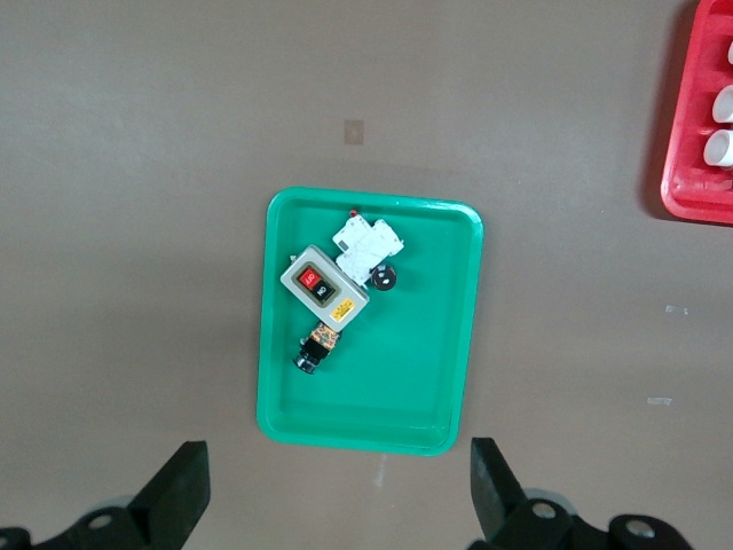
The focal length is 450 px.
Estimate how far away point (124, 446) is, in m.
0.62
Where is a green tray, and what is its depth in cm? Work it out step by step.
Position in the image: (385, 394)
Edge pixels: (354, 449), (378, 195)
Size in the image = √((378 − 354)² + (449 − 195)²) = 255 px
Physical size ≈ 33.0 cm
Depth = focal length × physical size ÷ size in the image = 450 × 33.0 ÷ 255 = 58.2 cm
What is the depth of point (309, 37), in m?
0.53
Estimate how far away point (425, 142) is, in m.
0.55
